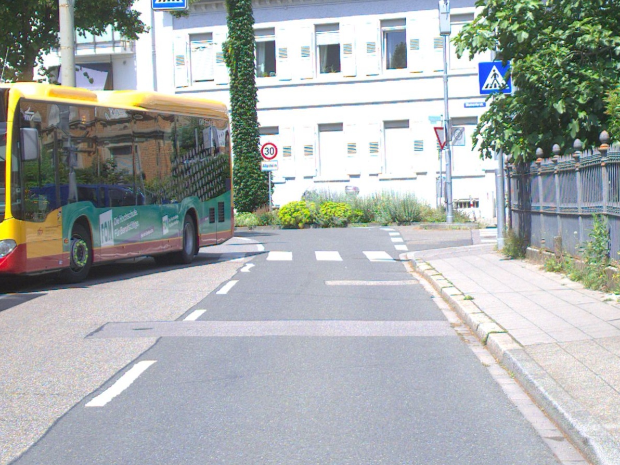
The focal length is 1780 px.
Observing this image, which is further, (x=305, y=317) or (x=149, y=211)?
(x=149, y=211)

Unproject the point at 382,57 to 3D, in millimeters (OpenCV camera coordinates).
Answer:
(2594, -6211, 63705)

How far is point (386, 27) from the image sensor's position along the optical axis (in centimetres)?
6365

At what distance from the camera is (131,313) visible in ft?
68.4

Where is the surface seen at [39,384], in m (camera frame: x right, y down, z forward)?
(-2.06, 1.15, 13.69)

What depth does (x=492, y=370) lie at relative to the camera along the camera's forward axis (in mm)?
14291

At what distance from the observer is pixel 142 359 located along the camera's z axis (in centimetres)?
1536

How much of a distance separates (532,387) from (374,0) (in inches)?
2028

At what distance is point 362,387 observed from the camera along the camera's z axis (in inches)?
520

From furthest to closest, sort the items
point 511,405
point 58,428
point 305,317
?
point 305,317 → point 511,405 → point 58,428

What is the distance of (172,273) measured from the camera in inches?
1157

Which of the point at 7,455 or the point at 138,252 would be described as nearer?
the point at 7,455

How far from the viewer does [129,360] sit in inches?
605

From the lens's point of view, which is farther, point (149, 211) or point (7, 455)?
point (149, 211)

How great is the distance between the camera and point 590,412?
11.0 metres

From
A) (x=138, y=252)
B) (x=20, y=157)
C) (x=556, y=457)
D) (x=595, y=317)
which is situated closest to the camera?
(x=556, y=457)

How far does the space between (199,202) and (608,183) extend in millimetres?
12770

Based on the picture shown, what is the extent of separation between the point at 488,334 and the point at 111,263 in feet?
37.2

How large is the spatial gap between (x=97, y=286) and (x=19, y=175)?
201cm

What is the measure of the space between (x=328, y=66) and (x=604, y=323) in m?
48.6

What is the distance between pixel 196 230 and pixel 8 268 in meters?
8.18

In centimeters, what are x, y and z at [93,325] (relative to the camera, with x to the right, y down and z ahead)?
(-231, 99, 1913)

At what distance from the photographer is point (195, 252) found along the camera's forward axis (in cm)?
3315
